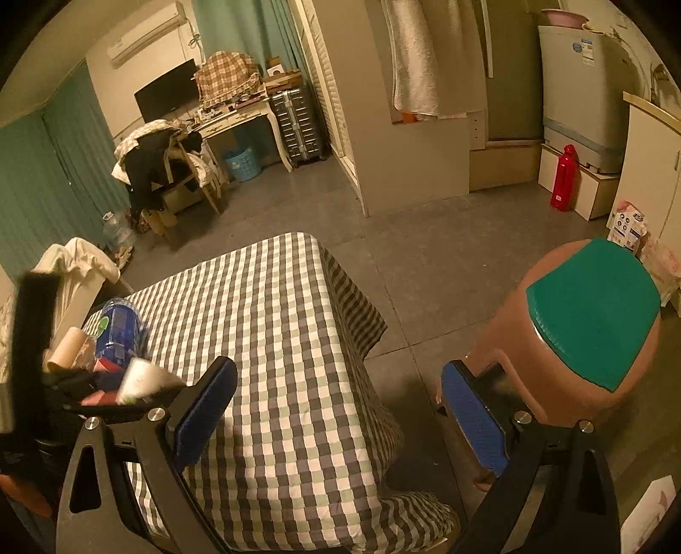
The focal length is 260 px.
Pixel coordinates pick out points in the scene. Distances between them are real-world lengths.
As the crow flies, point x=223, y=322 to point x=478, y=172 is 58.6 in.
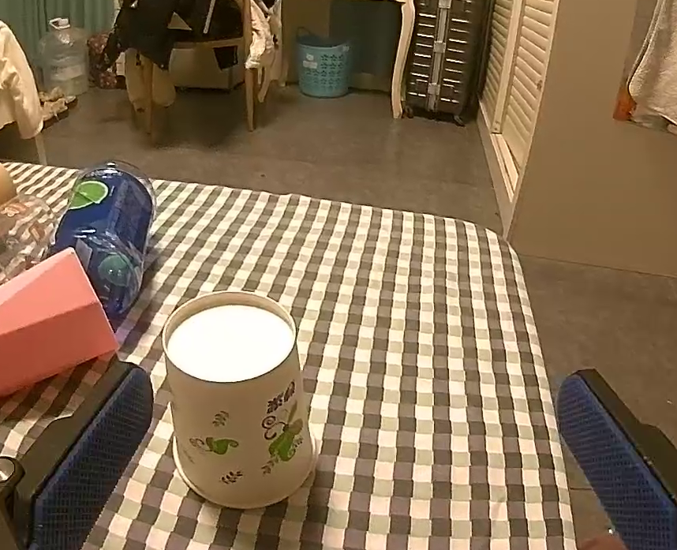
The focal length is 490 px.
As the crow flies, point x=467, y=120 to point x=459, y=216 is 41.1 in.
